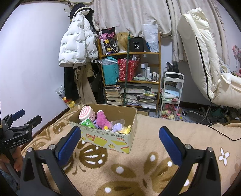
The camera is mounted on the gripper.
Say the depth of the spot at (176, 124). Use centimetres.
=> about 40.0 cm
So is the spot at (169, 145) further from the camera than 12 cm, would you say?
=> no
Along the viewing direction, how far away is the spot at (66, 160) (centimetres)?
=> about 6.1 cm
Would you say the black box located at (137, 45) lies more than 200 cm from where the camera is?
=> no
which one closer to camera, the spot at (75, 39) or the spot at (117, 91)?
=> the spot at (75, 39)
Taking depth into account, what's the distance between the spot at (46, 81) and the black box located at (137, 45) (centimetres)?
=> about 119.4 cm
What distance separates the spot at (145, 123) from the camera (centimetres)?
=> about 44.1 cm
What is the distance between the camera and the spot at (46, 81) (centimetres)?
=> about 92.7 cm
